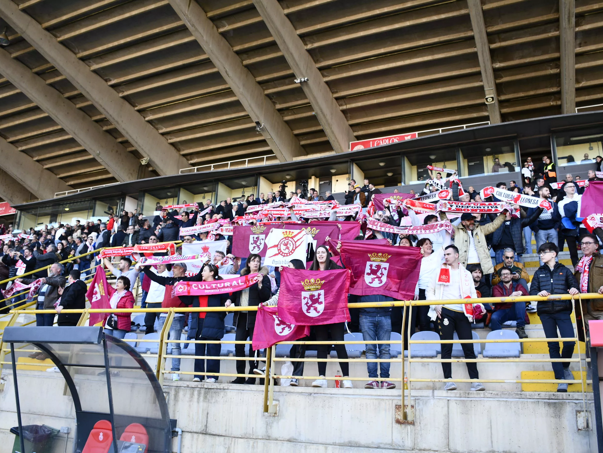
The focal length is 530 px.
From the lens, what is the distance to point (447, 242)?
35.1ft

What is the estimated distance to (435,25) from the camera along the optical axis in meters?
21.7

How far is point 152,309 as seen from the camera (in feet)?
25.0

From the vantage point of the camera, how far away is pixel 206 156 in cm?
3070

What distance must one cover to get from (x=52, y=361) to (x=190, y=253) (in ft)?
22.6

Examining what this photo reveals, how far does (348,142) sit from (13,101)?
18941mm

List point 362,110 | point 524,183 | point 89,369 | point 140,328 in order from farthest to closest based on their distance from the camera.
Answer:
1. point 362,110
2. point 524,183
3. point 140,328
4. point 89,369

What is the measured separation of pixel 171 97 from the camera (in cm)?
2707

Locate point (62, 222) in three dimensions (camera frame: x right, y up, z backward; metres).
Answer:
(-12.98, 0.22, -28.87)

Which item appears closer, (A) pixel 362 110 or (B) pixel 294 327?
(B) pixel 294 327

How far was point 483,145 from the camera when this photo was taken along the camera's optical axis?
2054 cm

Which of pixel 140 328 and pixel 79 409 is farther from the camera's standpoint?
pixel 140 328

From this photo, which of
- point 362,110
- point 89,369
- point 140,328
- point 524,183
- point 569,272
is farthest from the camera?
point 362,110

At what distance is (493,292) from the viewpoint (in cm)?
834

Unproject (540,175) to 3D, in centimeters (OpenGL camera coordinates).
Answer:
(729, 155, -1604)

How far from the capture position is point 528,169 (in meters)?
18.1

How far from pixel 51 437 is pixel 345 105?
875 inches

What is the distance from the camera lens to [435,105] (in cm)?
2508

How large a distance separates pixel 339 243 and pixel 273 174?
16.7m

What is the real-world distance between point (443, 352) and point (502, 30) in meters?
18.8

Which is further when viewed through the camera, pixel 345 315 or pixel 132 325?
pixel 132 325

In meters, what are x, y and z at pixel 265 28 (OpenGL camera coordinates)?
(-1.58, 8.68, -23.28)

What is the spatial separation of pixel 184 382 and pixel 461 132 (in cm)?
1613
